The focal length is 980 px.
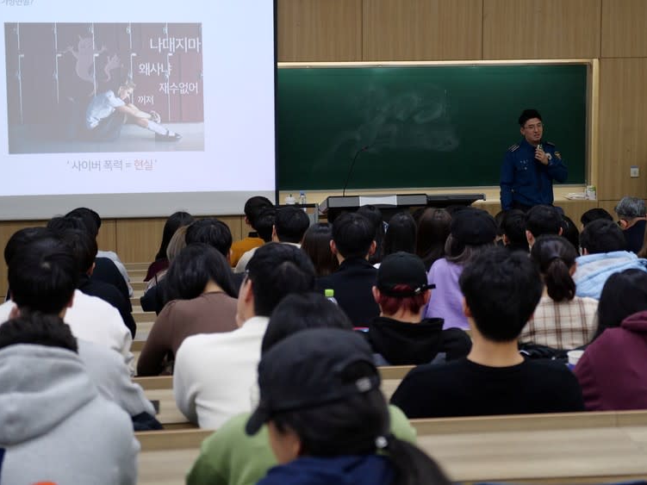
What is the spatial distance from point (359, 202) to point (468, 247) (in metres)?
2.52

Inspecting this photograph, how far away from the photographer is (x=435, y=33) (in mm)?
8840

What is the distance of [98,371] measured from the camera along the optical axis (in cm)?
248

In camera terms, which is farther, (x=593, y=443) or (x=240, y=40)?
(x=240, y=40)

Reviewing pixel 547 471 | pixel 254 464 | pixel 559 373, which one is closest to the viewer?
pixel 254 464

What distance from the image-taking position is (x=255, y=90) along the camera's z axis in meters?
8.46

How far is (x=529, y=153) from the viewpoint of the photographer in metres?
8.08

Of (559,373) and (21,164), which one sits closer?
(559,373)

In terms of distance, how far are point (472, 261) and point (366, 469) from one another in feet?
4.63

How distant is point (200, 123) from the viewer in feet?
27.7

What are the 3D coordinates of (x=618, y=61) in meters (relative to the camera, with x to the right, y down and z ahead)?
(2.72, -1.67, 9.05)

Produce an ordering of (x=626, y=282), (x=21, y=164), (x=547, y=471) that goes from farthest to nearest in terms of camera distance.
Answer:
(x=21, y=164) → (x=626, y=282) → (x=547, y=471)

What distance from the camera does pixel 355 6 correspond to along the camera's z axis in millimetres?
8757

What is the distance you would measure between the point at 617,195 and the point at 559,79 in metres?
1.22

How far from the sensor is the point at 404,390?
252 cm

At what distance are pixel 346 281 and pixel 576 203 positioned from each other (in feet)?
17.4

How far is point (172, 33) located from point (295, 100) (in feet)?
4.30

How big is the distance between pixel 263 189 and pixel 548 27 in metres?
3.01

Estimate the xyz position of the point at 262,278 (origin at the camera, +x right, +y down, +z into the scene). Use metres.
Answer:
(-0.17, 0.10, 2.70)

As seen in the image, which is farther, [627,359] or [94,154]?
[94,154]

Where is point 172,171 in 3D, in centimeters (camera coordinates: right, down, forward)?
(-129, -61, 844)

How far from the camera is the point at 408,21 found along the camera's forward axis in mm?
8794

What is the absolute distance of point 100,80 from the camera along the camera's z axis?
833 centimetres
